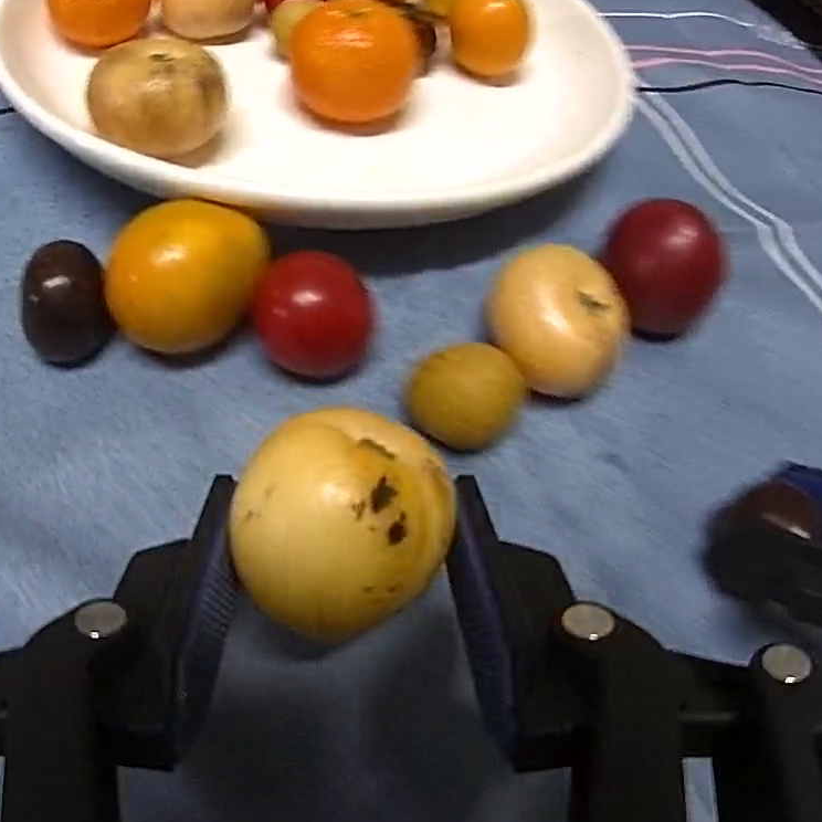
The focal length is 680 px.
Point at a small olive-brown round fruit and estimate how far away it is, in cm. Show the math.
Location: (466, 393)
Endpoints: (427, 357), (503, 433)
Size in pixels = sqrt((503 - 427)**2 + (433 - 357)**2) = 107 px
Physical size ~ 2.6 cm
Distance = focal length * physical size / size in pixels = 680 * 2.6 / 107 = 16.5 cm
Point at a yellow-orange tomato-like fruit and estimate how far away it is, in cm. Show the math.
Location: (186, 290)
Endpoints: (151, 352), (212, 202)
Size in pixels = sqrt((212 - 151)**2 + (352 - 202)**2) = 162 px
Physical size ~ 3.9 cm
Distance = focal length * physical size / size in pixels = 680 * 3.9 / 162 = 16.4 cm
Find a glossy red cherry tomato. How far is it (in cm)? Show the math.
Location: (311, 313)
Endpoints: (296, 377), (330, 254)
Size in pixels = sqrt((330 - 296)**2 + (377 - 254)**2) = 128 px
Physical size ~ 3.1 cm
Distance = focal length * physical size / size in pixels = 680 * 3.1 / 128 = 16.5 cm
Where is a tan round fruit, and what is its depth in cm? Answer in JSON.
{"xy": [156, 97], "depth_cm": 18.7}
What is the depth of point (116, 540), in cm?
13.9
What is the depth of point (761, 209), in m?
0.245
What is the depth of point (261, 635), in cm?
13.0
